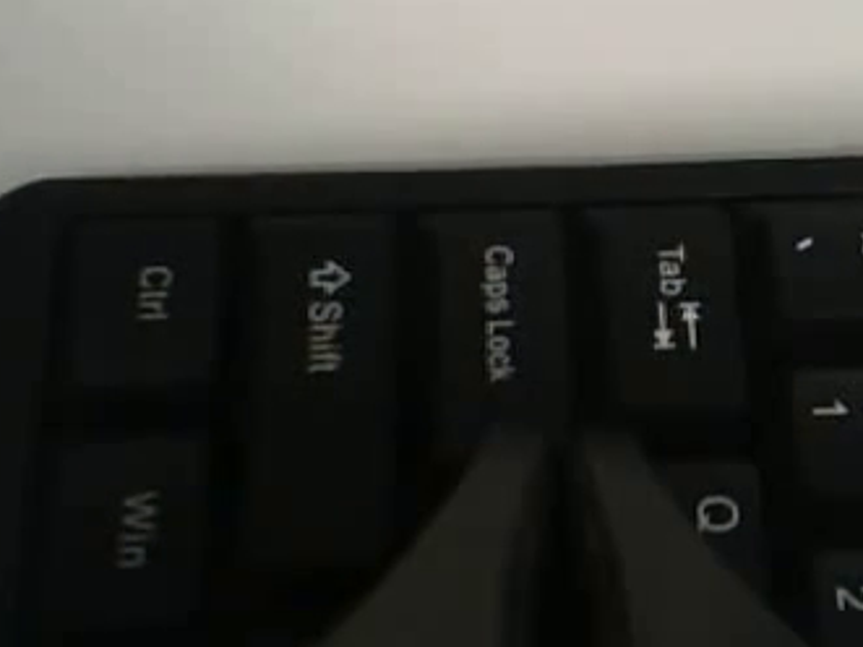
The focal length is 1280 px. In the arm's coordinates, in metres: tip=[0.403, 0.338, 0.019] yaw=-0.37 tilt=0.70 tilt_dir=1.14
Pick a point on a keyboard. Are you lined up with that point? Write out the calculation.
Keyboard: at (155, 306)
Spot straight below the gripper: (538, 600)
Offset right in the picture ~ -0.042 m
Offset up in the picture ~ 0.029 m
Picture right, in the arm's axes = (cos(yaw), sin(yaw)) = (cos(-0.37), sin(-0.37)) = (0.932, -0.362)
Picture up, in the arm's axes = (-sin(yaw), cos(yaw)) = (0.362, 0.932)
Move = offset right * picture right + offset up * picture up = -0.042 * (0.932, -0.362) + 0.029 * (0.362, 0.932) = (-0.029, 0.042) m
New position = tip + move = (0.403, 0.338) + (-0.029, 0.042) = (0.374, 0.380) m
Length of the move = sqrt((-0.029)**2 + 0.042**2) = 0.051 m
Lined up (within 0.02 m)? 0.051 >= 0.02, so no
